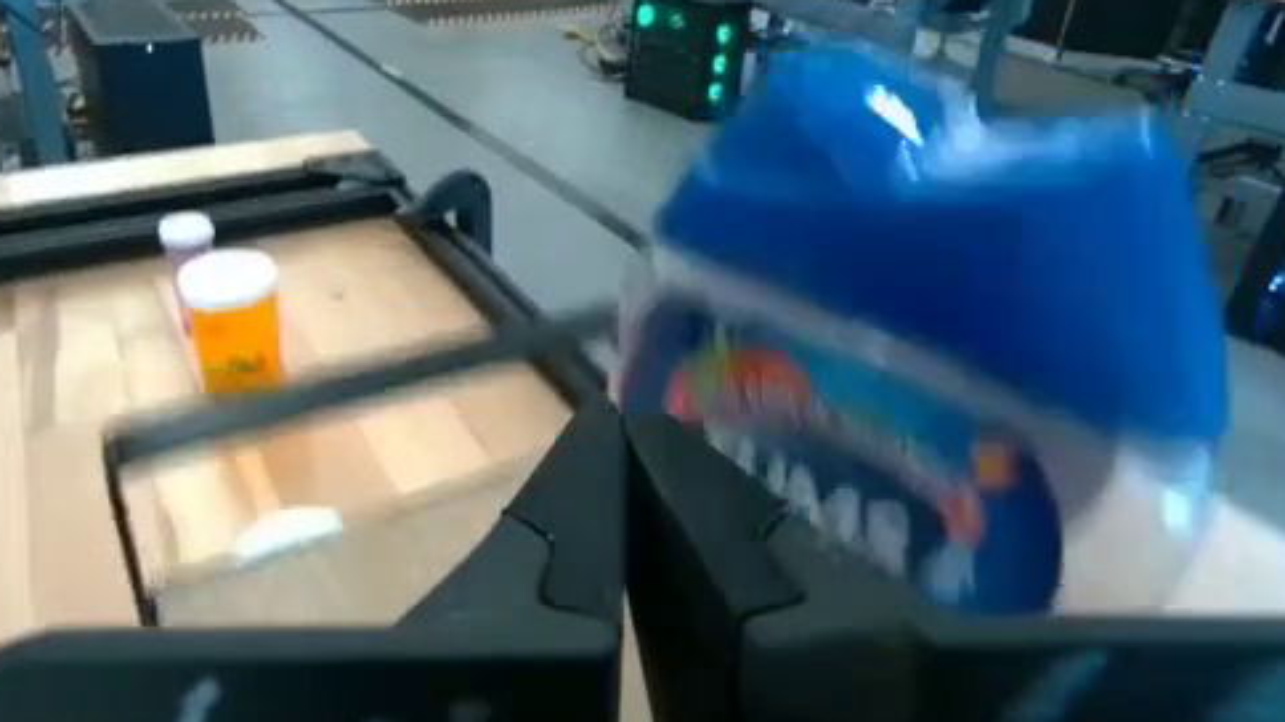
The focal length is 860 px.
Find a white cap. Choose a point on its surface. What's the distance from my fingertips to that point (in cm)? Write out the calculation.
Where the fingertips would meet: pixel (634, 439), depth ~ 10.9 cm
White cap: pixel (226, 280), depth ~ 40.6 cm
Ahead = object depth - fingertip depth = 40.6 - 10.9 = 29.7 cm
Right of the fingertips ~ -16.4 cm
Down from the fingertips ~ -2.4 cm
Distance = sqrt(ahead**2 + right**2 + down**2) = sqrt(29.7**2 + (-16.4)**2 + (-2.4)**2) = 34.0 cm
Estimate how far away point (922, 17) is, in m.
2.992
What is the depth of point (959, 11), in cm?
309.7
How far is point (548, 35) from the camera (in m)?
4.666
